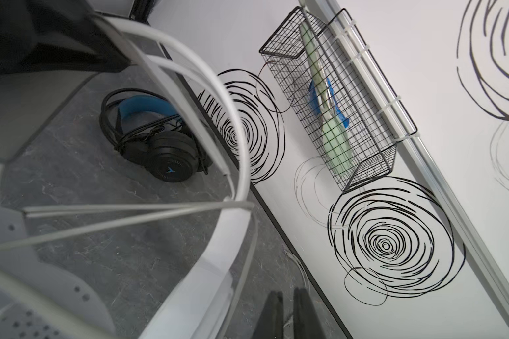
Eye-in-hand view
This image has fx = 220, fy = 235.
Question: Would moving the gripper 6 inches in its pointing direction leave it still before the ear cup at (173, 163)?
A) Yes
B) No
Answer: A

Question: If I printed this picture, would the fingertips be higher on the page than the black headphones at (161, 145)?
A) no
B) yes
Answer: A

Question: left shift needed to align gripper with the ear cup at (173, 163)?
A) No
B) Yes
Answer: B

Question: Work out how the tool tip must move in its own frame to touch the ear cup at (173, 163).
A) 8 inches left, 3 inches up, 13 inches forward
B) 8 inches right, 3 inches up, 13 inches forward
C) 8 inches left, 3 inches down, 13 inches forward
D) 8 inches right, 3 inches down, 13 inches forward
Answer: C

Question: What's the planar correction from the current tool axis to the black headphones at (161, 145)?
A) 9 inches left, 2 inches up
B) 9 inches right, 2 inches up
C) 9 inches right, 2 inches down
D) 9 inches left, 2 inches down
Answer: D

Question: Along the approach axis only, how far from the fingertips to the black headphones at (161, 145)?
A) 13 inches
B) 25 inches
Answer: A

